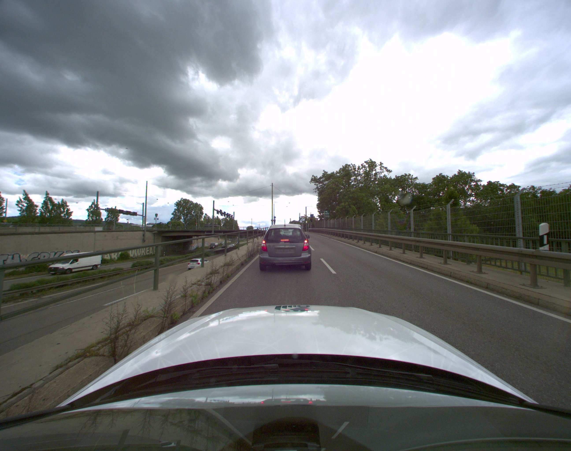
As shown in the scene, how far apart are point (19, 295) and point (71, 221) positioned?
125 feet

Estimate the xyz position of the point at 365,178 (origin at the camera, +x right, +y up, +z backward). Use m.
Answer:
(14.13, 8.37, -39.62)

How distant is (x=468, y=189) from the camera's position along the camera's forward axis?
176ft

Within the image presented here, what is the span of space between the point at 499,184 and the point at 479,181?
180 inches

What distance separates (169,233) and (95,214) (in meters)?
16.0

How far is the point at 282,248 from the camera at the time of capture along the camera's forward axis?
691 centimetres

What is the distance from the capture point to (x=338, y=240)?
19.6 meters

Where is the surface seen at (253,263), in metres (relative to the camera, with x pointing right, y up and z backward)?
(-1.40, -1.54, -8.38)

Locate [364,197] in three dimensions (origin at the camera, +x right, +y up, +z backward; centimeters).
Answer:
(1296, 450, -3673)

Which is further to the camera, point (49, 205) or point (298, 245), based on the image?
point (49, 205)

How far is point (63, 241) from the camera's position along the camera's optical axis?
1281 inches

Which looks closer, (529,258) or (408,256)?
(529,258)

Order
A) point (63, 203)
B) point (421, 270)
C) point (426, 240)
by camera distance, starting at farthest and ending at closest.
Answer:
1. point (63, 203)
2. point (426, 240)
3. point (421, 270)

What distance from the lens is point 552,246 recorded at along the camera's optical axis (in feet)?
15.9

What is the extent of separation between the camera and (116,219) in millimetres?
55427

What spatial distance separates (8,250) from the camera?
1024 inches

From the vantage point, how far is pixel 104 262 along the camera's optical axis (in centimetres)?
3300

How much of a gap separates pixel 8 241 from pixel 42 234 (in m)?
3.68

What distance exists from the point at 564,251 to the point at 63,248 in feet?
161

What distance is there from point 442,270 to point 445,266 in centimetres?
38

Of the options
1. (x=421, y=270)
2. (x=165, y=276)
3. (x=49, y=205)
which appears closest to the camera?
(x=421, y=270)

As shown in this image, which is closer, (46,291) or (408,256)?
(408,256)

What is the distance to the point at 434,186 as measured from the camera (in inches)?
2534
